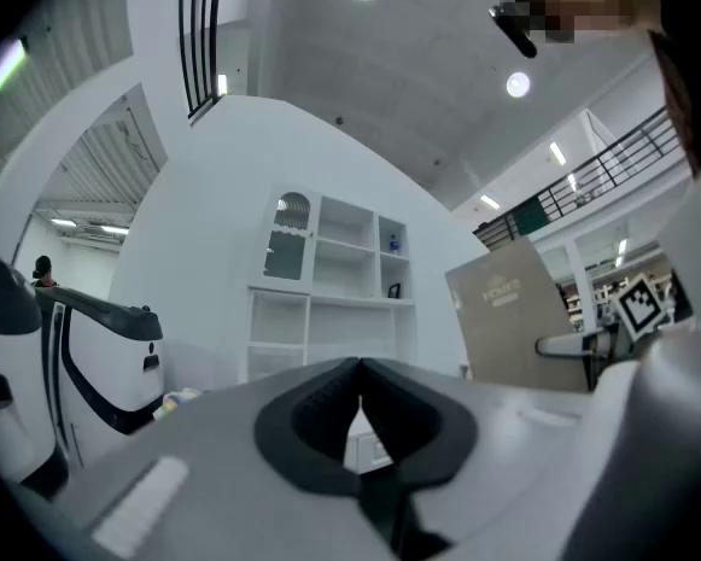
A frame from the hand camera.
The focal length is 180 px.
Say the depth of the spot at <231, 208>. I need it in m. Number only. 1.17
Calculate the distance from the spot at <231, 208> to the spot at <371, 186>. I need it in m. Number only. 1.31
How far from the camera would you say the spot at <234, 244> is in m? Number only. 1.13
